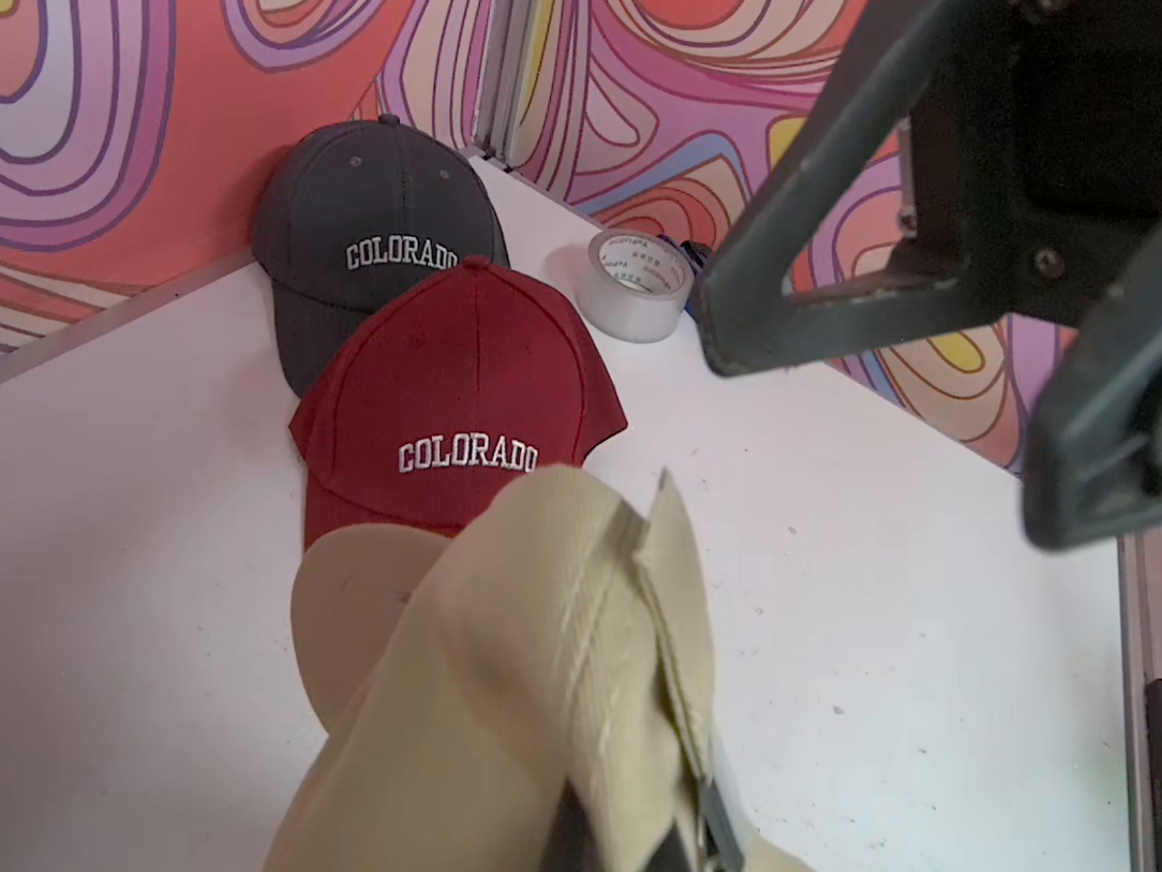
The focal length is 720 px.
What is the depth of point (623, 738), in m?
0.084
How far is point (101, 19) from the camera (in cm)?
43.1
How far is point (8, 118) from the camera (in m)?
0.414
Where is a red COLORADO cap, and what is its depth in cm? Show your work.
Position in the image: (461, 394)
Edges: (309, 480), (584, 325)
Size in pixels = √((584 - 309)² + (480 - 325)²) = 316 px
Physical size ≈ 18.9 cm
Depth = focal length × physical size / size in pixels = 720 × 18.9 / 316 = 43.1 cm
